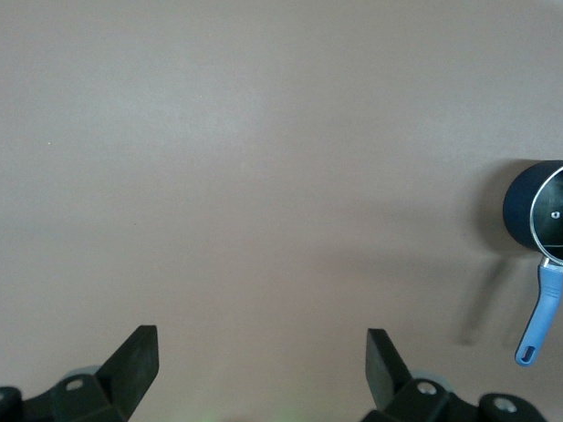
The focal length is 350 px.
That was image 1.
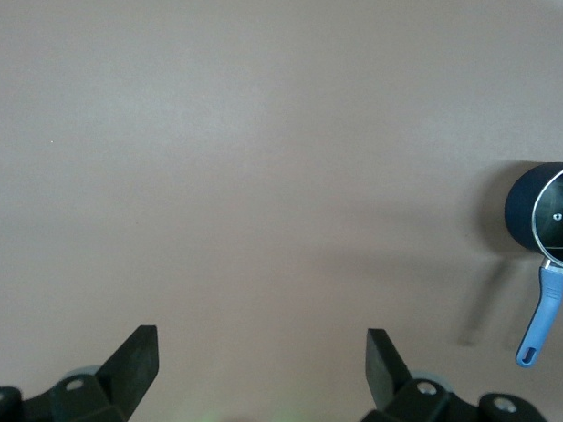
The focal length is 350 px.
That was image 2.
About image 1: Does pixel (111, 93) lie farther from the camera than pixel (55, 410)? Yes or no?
Yes.
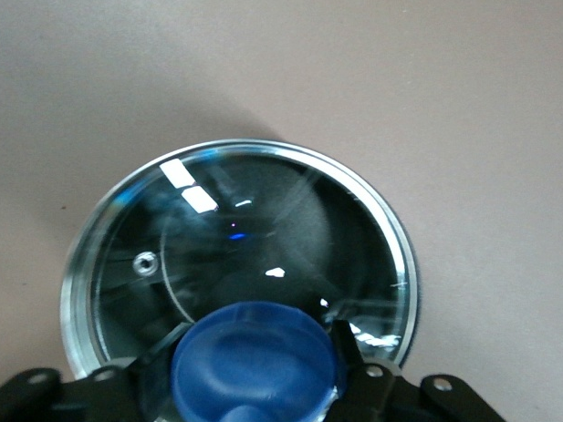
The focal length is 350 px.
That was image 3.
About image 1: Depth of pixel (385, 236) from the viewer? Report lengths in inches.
About 24.8 inches.
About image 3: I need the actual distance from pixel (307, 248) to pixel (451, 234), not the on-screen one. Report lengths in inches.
Close to 4.4 inches.
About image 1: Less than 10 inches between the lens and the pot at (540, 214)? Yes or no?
No.
